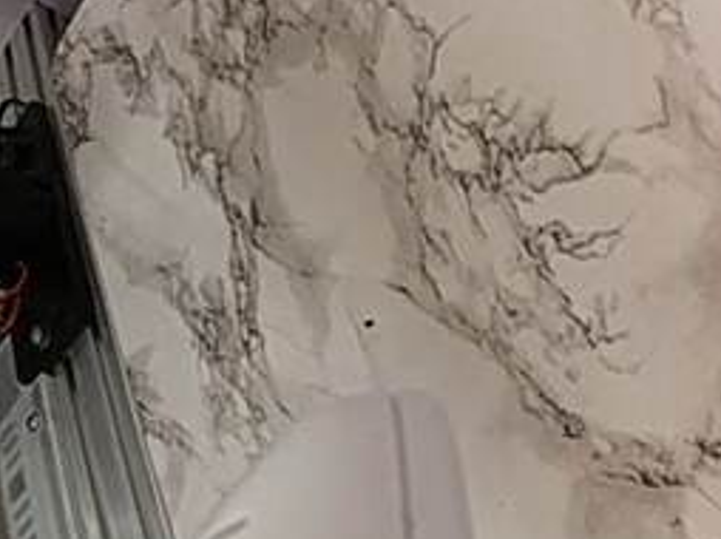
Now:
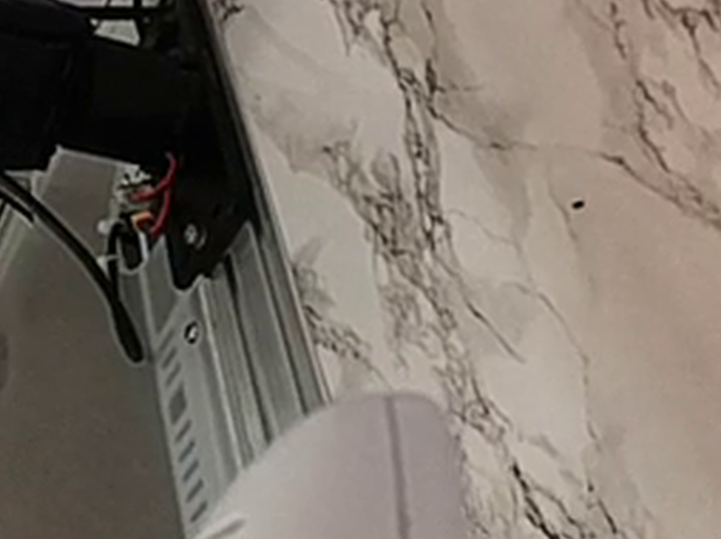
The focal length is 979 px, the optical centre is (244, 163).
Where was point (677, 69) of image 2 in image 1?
[453, 219]
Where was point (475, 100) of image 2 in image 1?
[290, 235]
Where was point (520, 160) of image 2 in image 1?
[325, 286]
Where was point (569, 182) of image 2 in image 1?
[362, 306]
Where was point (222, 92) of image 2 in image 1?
[70, 212]
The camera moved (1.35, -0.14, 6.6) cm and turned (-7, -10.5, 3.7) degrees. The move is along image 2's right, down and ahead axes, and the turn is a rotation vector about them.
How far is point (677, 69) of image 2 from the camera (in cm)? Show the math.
Match in image 1: (453, 219)
Lens distortion: too large to triangulate
Depth by eye ≈ 24.6 cm
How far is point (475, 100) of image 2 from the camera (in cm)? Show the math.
Match in image 1: (290, 235)
Lens distortion: small
Without the rotation = (290, 235) rotated by (7, 10.5, -3.7) degrees = (474, 106)
Parallax in y = 106 - 100 = 6 px, too small to triangulate
Depth by eye ≈ 32.1 cm
